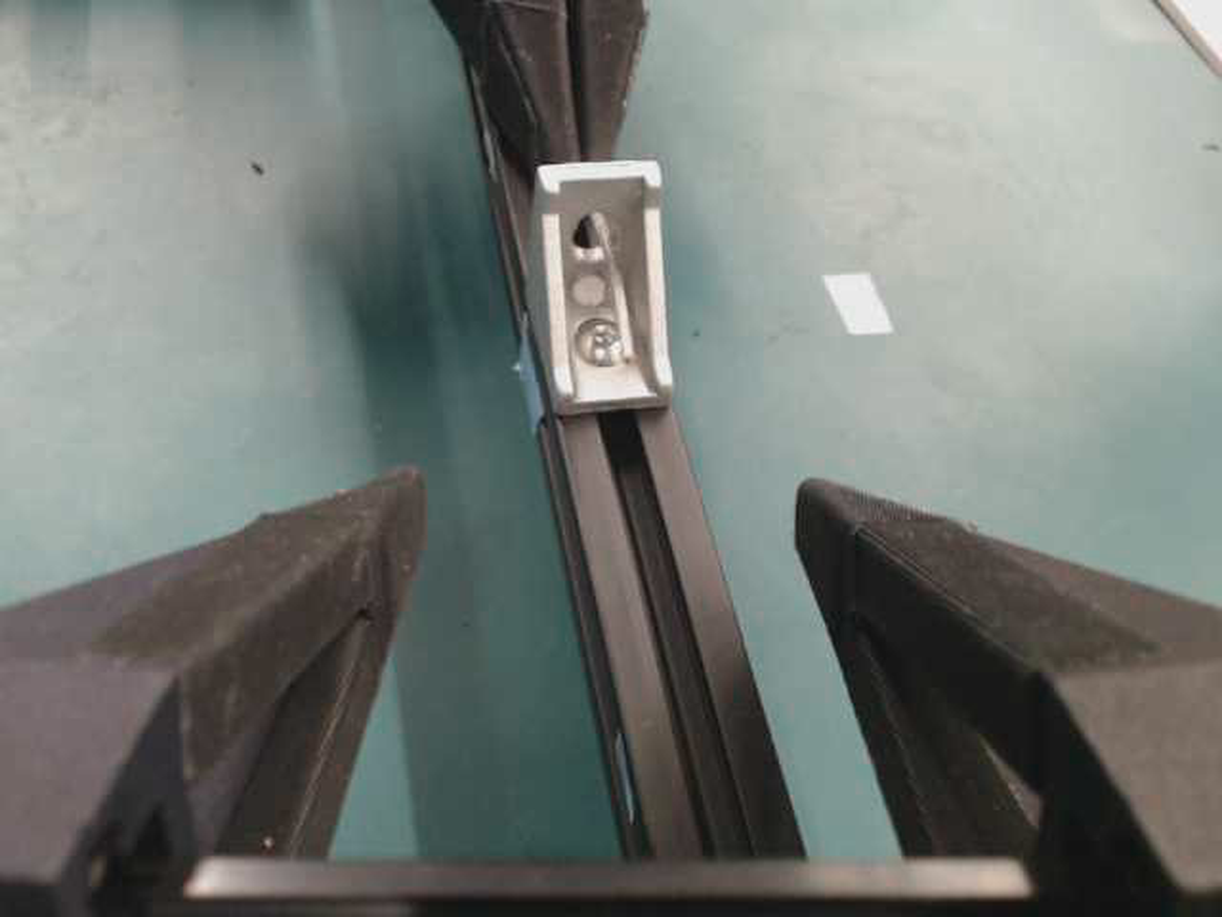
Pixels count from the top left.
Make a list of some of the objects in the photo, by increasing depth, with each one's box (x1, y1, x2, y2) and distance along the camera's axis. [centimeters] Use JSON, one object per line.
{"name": "silver screw", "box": [577, 319, 624, 367], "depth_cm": 19.4}
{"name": "silver metal bracket", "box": [527, 162, 672, 415], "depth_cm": 19.5}

